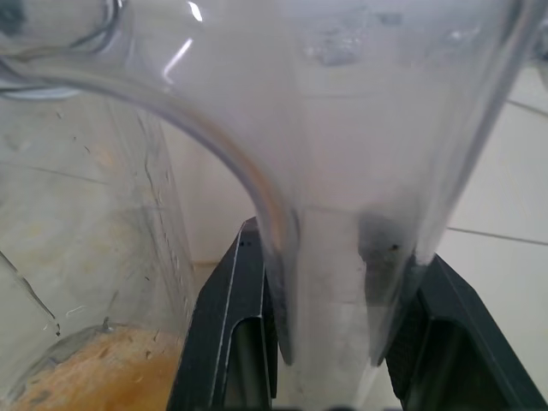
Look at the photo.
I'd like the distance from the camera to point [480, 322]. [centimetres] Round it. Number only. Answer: 6
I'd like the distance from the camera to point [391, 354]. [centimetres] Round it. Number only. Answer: 7
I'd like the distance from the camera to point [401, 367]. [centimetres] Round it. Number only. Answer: 7
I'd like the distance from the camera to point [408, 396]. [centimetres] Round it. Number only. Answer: 7
